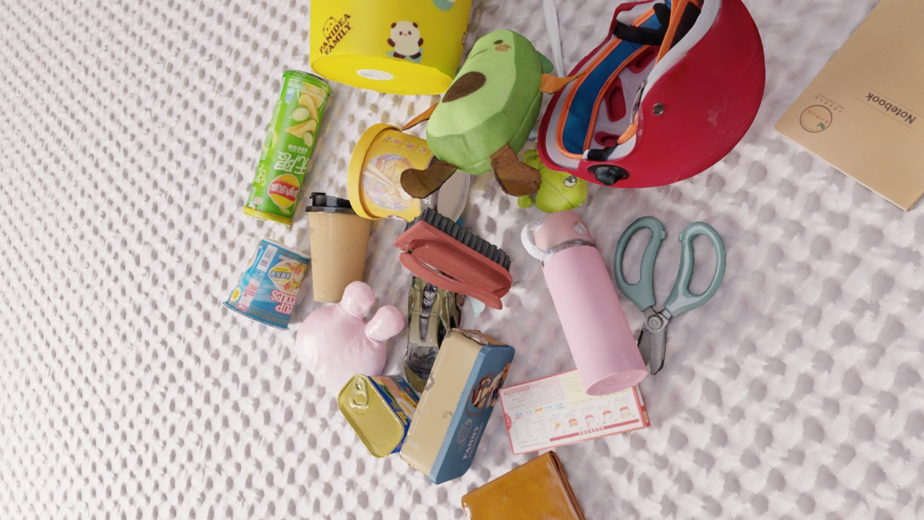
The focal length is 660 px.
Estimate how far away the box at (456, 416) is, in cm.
76.6
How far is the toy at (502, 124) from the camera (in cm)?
72.1
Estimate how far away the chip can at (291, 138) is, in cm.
95.9
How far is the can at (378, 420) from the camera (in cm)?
81.1
